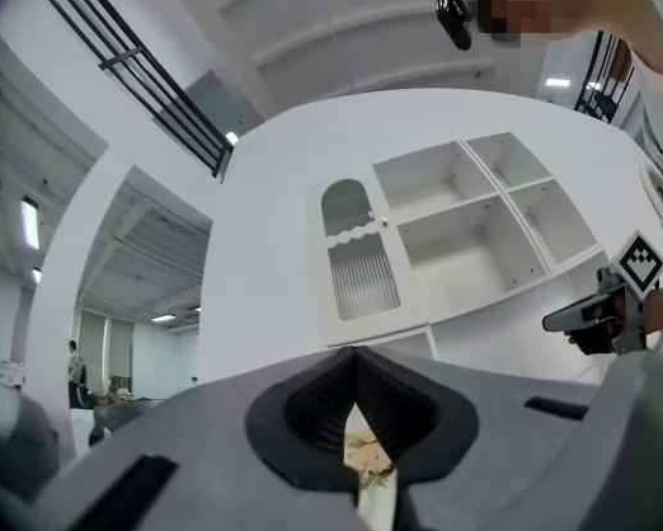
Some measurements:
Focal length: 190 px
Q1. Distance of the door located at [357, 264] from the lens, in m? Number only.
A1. 0.587

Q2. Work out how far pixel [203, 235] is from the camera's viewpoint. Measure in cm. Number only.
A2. 168.7

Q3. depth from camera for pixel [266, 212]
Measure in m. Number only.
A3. 1.240

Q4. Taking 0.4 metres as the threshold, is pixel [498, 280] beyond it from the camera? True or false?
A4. true

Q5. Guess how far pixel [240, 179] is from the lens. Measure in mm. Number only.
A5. 1572

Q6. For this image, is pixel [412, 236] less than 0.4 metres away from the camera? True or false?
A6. false

